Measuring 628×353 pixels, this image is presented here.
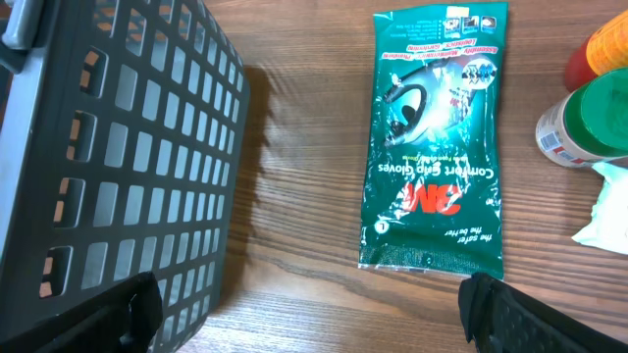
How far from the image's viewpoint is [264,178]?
0.398 metres

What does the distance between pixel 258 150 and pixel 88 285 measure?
0.249m

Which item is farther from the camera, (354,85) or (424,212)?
(354,85)

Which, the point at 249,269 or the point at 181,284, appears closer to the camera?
the point at 181,284

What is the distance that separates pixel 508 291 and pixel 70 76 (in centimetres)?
20.0

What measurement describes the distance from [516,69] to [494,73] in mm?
39

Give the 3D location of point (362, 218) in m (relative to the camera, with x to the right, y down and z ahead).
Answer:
(0.052, 0.045, 0.350)

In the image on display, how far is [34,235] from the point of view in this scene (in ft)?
0.479

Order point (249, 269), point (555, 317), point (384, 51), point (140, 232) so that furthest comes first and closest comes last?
point (249, 269)
point (384, 51)
point (140, 232)
point (555, 317)

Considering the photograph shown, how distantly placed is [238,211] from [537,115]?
0.352 metres

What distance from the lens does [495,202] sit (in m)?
0.314

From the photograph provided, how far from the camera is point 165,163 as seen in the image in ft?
0.793

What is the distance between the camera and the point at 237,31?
0.433 m

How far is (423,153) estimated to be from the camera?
1.108ft

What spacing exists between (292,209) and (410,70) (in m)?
0.208

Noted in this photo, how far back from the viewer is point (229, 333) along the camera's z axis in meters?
0.386

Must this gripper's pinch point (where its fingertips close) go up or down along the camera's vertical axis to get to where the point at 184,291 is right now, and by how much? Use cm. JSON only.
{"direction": "down", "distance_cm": 7.2}

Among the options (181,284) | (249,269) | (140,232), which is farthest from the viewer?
(249,269)

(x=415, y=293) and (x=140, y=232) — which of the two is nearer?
(x=140, y=232)

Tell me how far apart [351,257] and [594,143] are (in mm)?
241

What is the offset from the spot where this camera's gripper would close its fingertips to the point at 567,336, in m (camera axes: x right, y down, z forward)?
(0.049, -0.004, -0.036)

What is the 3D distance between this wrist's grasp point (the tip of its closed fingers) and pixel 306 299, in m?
0.293

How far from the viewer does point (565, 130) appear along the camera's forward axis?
0.266m

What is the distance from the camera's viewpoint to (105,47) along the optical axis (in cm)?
17.4

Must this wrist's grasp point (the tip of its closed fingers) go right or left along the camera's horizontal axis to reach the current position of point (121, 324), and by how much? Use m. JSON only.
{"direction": "left", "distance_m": 0.046}

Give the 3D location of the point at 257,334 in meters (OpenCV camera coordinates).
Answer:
(-0.068, 0.188, 0.377)

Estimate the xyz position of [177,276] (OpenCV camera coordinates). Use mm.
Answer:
(-120, 86, 276)
